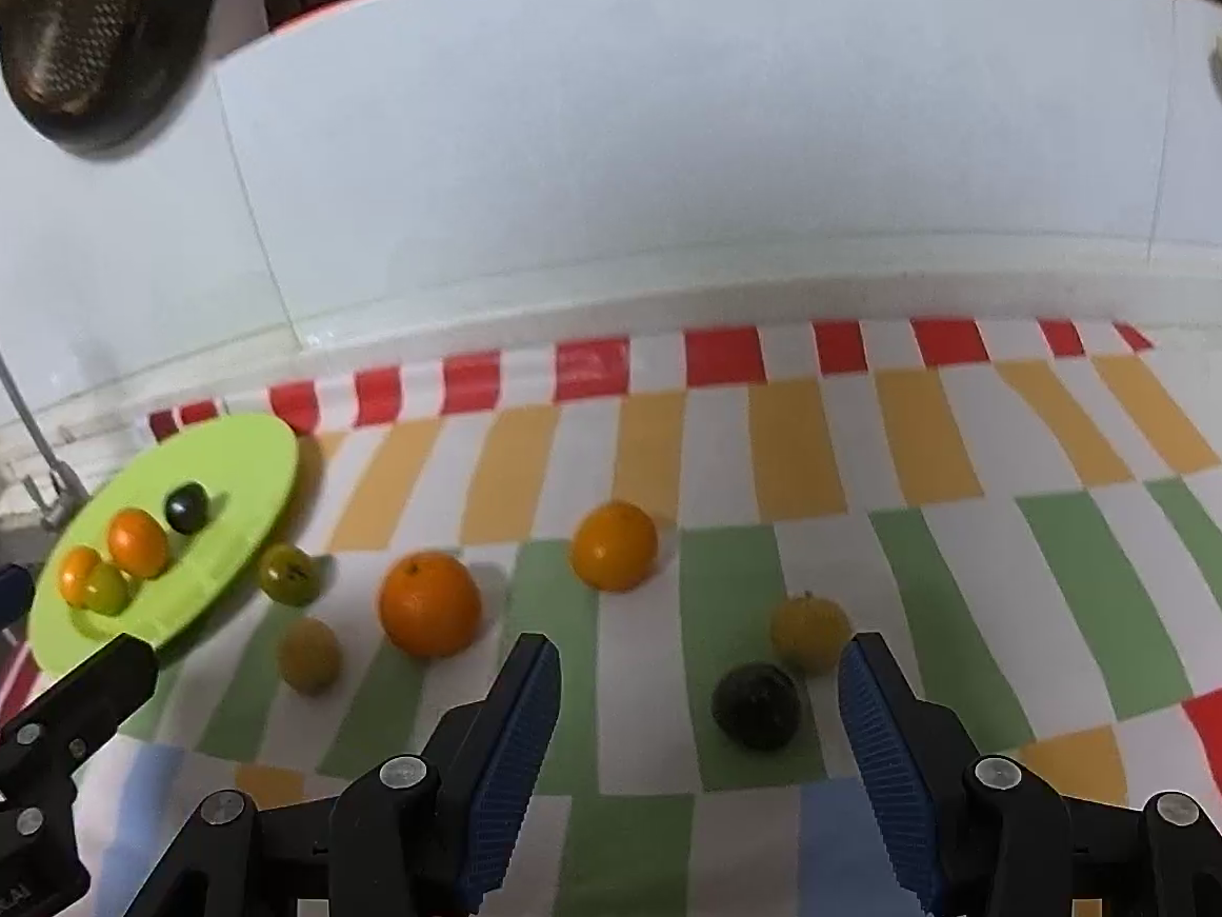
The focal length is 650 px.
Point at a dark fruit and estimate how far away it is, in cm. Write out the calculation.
Location: (757, 704)
Opposite edges: (710, 708), (802, 708)
Span in the image = 802 - 710 = 92 px
True span: about 2.7 cm
Depth = focal length * true span / span in the image = 650 * 2.7 / 92 = 19.1 cm
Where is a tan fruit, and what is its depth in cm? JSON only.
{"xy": [309, 653], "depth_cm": 20.6}
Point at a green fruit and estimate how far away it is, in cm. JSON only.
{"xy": [287, 571], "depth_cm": 23.7}
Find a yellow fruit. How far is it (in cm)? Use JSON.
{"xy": [808, 631], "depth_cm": 19.9}
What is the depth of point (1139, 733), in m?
0.17
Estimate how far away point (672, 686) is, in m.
0.21
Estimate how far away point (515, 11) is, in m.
0.26
